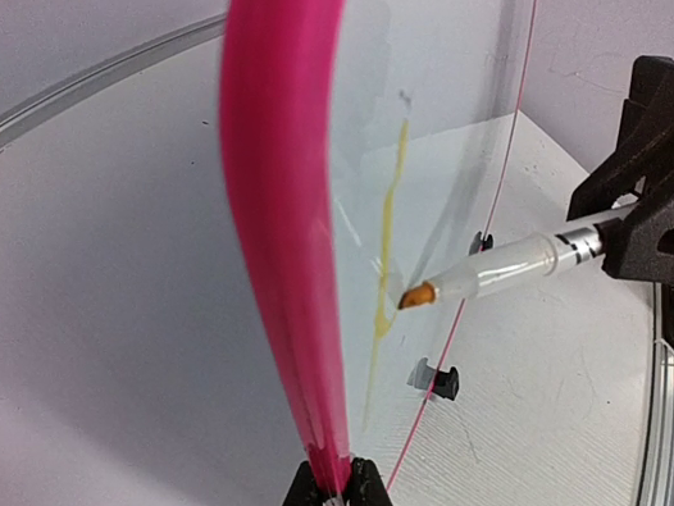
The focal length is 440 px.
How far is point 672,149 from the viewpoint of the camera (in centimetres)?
9.5

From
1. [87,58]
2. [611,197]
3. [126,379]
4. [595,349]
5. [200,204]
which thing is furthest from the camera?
[595,349]

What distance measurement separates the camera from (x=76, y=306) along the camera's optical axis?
25.8 centimetres

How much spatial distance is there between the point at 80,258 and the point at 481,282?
0.943ft

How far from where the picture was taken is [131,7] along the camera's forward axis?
1.225 ft

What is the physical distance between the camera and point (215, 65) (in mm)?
436

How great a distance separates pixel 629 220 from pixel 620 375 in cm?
47.1

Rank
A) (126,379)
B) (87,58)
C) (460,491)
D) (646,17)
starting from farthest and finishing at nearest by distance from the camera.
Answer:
(646,17) → (87,58) → (460,491) → (126,379)

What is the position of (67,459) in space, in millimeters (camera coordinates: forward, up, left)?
(208, -124, 163)

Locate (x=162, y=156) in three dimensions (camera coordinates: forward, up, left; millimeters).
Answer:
(349, 82, 150)

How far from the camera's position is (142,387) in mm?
251

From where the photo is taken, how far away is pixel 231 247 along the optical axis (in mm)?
330

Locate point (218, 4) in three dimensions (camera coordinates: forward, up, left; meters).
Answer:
(0.493, 0.324, 0.155)

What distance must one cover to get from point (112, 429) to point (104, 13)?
1.246 feet

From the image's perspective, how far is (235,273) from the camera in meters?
0.32

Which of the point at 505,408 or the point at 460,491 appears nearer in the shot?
the point at 460,491

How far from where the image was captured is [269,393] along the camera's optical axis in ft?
0.93

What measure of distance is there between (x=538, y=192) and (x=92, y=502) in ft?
1.95

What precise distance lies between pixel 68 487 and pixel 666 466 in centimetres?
59.5

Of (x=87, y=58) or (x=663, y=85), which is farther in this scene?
(x=87, y=58)

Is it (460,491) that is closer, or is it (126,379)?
(126,379)

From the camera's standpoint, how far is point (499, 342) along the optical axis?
385 millimetres

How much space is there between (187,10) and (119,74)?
13.5cm
